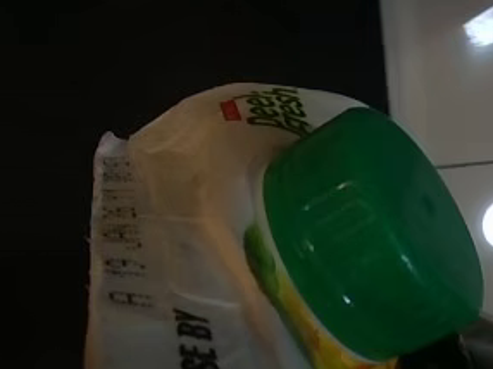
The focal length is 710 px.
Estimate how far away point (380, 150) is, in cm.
7.4
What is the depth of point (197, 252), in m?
0.075
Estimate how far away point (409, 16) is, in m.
0.580
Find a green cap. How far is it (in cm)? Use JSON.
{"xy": [366, 225], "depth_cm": 6.8}
